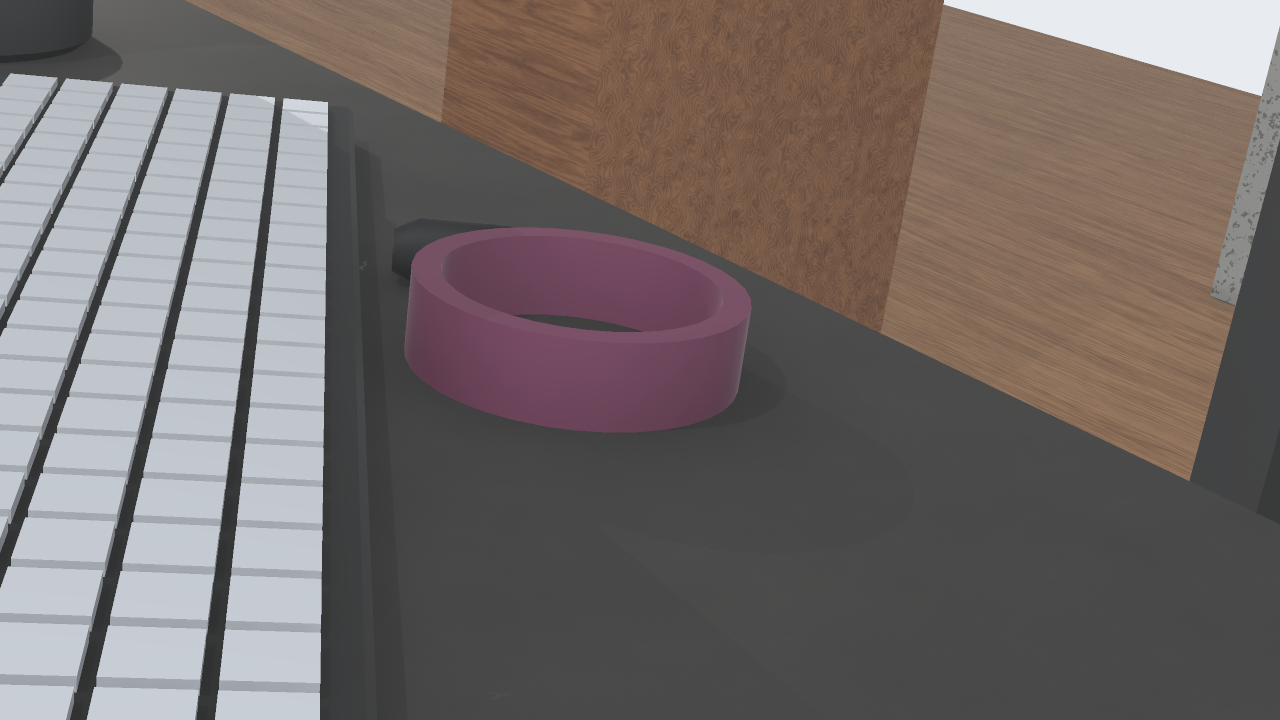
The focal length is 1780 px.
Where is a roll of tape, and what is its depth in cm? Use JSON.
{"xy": [574, 360], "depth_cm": 43.6}
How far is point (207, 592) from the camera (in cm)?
31.1
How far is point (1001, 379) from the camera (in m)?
2.534
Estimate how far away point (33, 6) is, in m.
0.710
